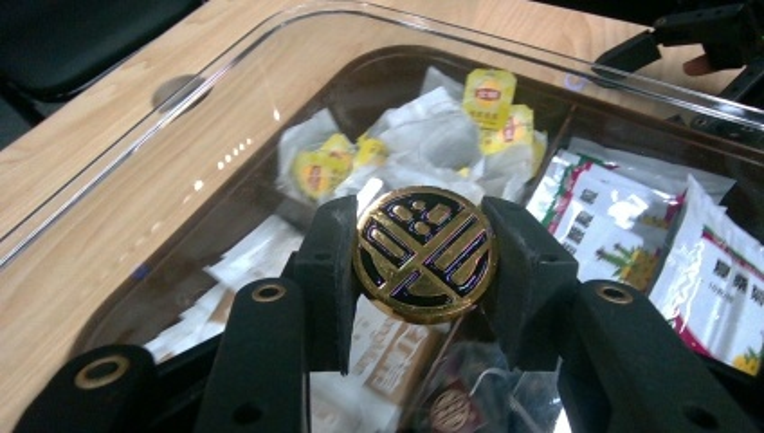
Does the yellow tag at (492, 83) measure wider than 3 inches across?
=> no
